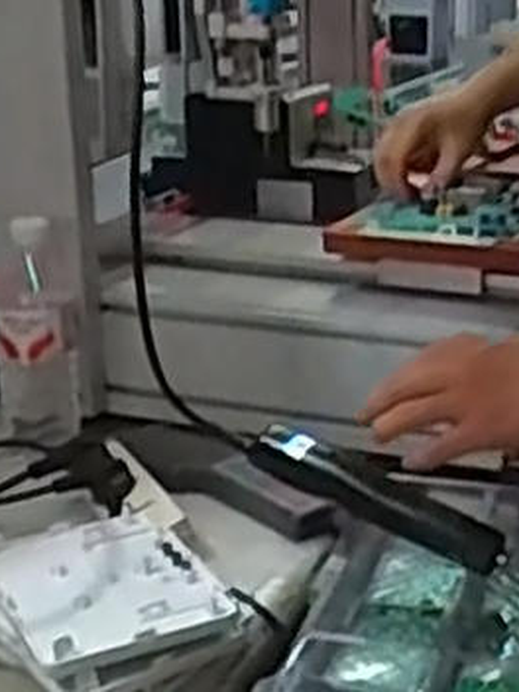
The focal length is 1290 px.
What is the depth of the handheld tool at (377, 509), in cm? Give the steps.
Edges: (254, 438), (500, 563)
Physical size parallel to the image plane: about 20.0 cm
Apparent size = sqrt((500 - 254)^2 + (563 - 438)^2) = 276 px
Distance from the camera = focal length * physical size / apparent size = 1290 * 20.0 / 276 = 93.5 cm
